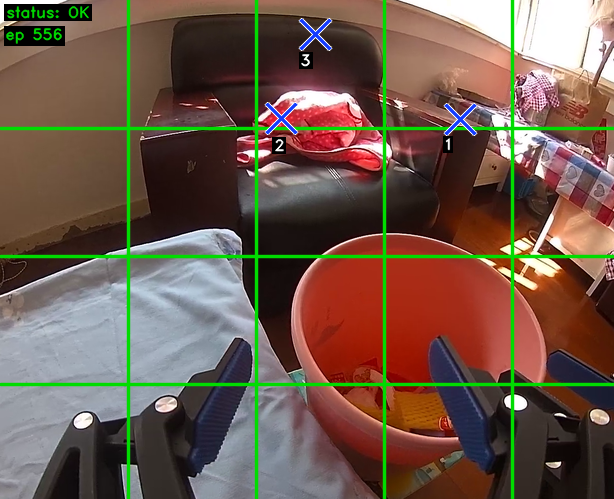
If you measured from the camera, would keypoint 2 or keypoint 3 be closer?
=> keypoint 2
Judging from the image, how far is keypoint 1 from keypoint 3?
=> 60.4 cm
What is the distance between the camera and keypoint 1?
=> 79.1 cm
